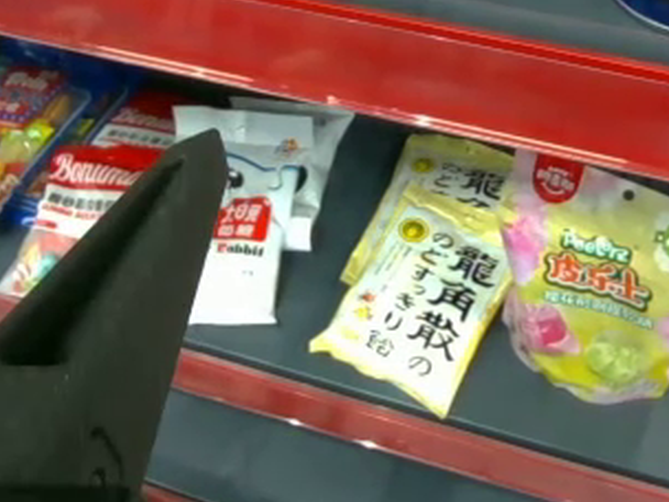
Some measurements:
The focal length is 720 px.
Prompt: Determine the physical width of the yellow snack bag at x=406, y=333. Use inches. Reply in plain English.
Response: The real width of the yellow snack bag at x=406, y=333 is roughly 5 in.

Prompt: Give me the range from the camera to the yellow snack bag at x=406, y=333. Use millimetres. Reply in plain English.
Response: The yellow snack bag at x=406, y=333 has a depth from the camera of 648 mm.

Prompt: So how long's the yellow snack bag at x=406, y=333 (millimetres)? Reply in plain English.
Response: The overall length of the yellow snack bag at x=406, y=333 works out to 185 mm.

